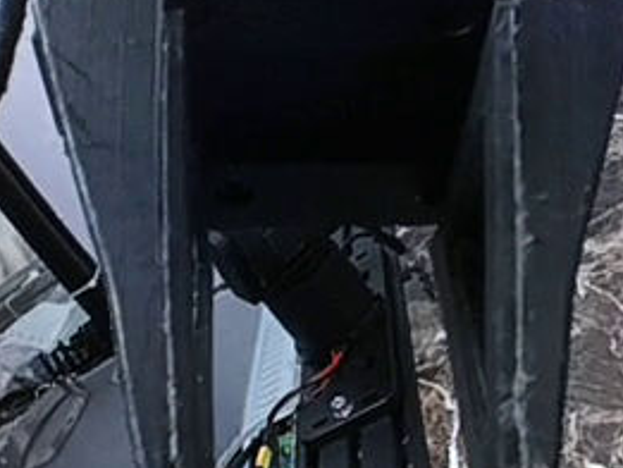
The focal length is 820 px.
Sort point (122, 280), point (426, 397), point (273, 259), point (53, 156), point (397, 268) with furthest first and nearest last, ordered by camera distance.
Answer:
point (53, 156), point (397, 268), point (273, 259), point (426, 397), point (122, 280)

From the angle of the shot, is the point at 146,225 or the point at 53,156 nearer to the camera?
the point at 146,225

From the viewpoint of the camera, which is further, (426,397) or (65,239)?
(65,239)

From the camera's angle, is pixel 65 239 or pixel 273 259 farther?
pixel 65 239

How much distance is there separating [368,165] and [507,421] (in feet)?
0.217

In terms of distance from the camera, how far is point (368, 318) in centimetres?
53.4

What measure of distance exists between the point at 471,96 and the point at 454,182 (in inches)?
0.67

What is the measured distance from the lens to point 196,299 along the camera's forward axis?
10.0 cm

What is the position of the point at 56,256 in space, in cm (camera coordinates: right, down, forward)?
(-24.5, 2.1, 76.0)

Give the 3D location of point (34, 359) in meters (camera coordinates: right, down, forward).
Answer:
(-0.312, 0.137, 0.876)

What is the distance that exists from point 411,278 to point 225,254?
15.2 cm

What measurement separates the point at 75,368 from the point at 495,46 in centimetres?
79.4

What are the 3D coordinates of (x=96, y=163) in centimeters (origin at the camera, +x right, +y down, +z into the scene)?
(-2.7, -0.9, 10.1)

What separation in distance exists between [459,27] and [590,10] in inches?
0.84

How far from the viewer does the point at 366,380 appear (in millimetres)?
487

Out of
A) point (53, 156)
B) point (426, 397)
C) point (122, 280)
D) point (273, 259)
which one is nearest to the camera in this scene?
point (122, 280)

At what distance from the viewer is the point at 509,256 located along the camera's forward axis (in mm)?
101

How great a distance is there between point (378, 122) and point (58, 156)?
0.644m

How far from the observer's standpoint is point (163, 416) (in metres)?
0.093

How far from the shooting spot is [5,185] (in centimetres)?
72.9

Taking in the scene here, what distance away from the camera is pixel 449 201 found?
14.5 cm

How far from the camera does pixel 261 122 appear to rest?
0.140m

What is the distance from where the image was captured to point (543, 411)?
0.095m
